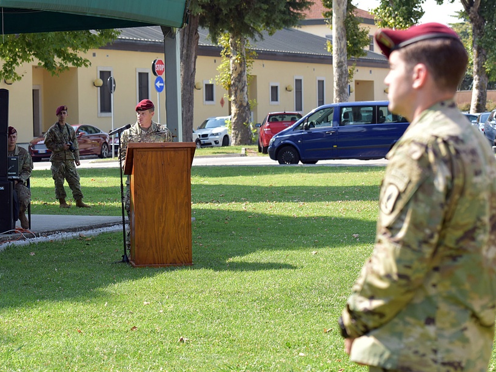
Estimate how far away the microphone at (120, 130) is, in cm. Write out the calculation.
Edge pixels: (108, 134), (130, 125)
Physical size across the line of sight: about 26.6 cm
Size in the image = sqrt((130 - 108)^2 + (134 - 125)^2) = 24 px
Focal length: about 850 px
Distance from the camera = focal length * physical size / size in the image = 850 * 26.6 / 24 = 942.1 cm
